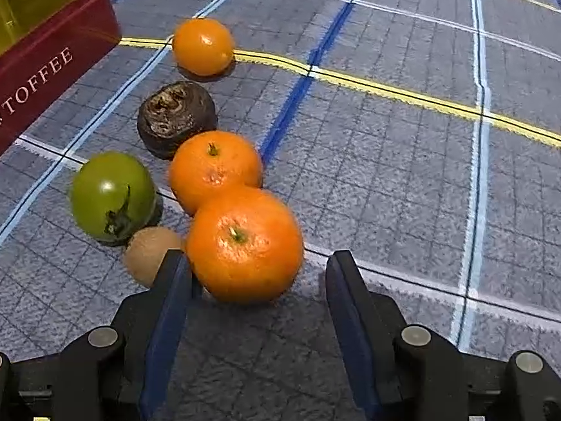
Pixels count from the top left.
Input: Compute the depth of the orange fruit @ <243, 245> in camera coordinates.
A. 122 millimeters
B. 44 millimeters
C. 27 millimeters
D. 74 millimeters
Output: A.
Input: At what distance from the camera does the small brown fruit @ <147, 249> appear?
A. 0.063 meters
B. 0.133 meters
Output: B.
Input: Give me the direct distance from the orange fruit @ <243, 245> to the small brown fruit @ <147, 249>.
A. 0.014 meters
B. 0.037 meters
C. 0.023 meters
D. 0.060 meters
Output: B.
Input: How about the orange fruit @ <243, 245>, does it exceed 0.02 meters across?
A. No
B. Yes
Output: B.
